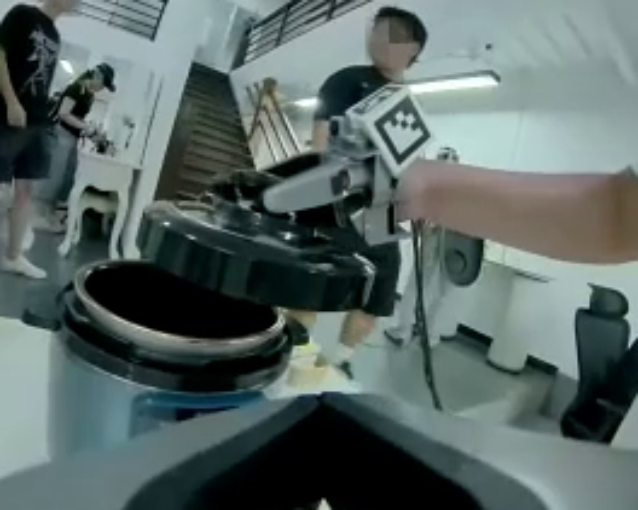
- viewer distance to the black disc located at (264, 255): 28 centimeters
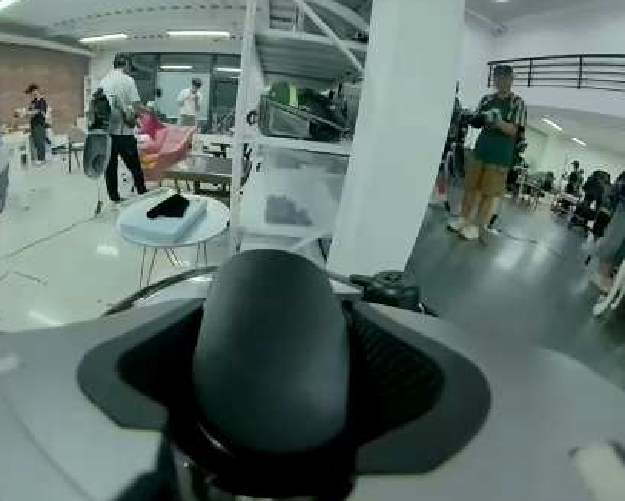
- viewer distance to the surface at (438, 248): 199 centimeters
